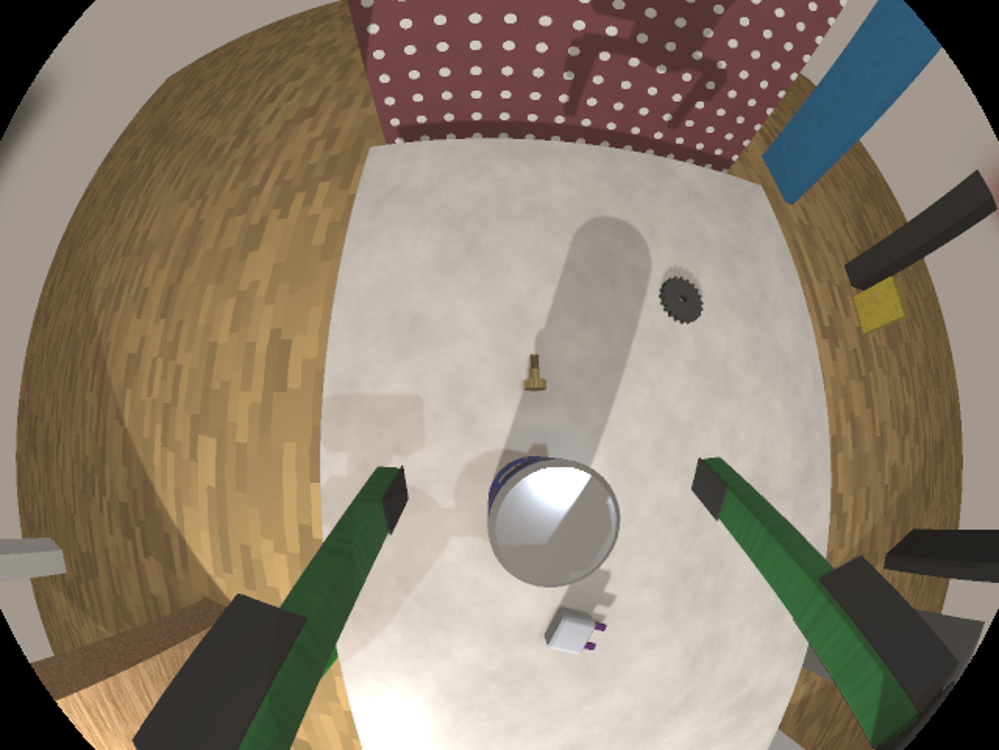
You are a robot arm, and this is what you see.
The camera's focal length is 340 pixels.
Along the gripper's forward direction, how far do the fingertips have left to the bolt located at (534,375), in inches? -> Approximately 6.9 in
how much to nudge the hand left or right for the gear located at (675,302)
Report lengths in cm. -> Right: 14.9 cm
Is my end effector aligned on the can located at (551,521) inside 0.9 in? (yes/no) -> No
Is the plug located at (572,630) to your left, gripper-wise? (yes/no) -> No
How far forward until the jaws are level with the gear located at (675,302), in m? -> Approximately 0.224 m
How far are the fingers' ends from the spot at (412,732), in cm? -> Approximately 36.8 cm
